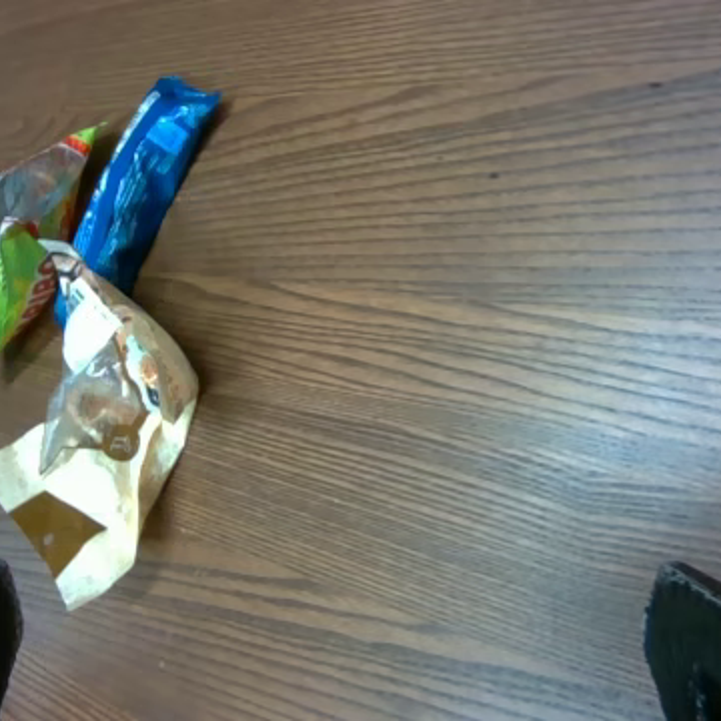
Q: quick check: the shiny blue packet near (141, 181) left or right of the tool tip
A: left
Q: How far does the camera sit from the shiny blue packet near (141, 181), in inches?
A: 17.0
